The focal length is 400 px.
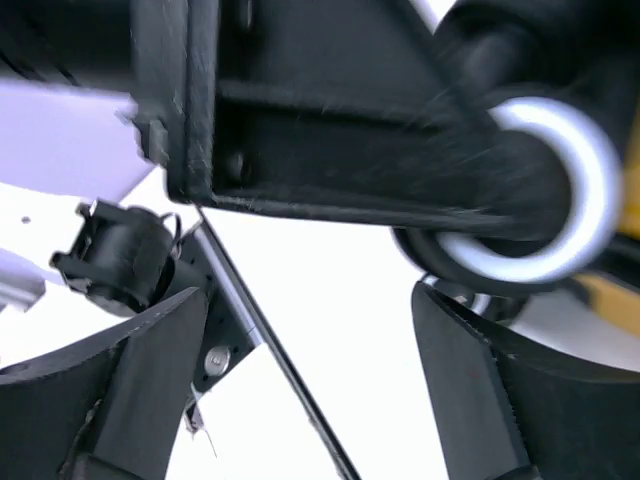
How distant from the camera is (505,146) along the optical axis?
0.087 metres

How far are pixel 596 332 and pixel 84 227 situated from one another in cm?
37.1

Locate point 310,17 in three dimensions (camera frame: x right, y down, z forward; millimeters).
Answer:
(-2, -44, 77)

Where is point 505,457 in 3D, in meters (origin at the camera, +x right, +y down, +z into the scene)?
(0.036, 0.042, 0.076)

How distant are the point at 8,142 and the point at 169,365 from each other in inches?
22.12

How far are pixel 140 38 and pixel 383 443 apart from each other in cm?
27.9

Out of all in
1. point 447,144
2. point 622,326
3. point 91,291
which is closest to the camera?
point 447,144

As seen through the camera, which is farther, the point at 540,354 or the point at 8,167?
the point at 8,167

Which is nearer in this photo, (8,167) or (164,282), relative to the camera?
(164,282)

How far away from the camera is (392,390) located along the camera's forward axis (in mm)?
288

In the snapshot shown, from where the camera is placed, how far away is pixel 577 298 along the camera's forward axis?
0.841 ft

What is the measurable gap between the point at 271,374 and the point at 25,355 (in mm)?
429

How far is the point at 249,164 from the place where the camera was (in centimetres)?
8.3

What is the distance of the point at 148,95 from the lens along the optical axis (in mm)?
75

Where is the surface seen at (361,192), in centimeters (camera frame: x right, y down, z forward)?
(0.9, -1.1, 8.5)

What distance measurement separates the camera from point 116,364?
0.086 meters

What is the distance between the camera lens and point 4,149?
0.510 metres

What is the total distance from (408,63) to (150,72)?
50 millimetres

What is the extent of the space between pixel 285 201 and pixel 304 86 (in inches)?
0.93

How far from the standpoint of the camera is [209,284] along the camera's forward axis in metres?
0.421

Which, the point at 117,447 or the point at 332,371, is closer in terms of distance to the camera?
the point at 117,447

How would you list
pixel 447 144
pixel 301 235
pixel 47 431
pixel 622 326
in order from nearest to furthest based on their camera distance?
pixel 47 431
pixel 447 144
pixel 622 326
pixel 301 235

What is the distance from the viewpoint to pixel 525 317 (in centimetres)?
26.8
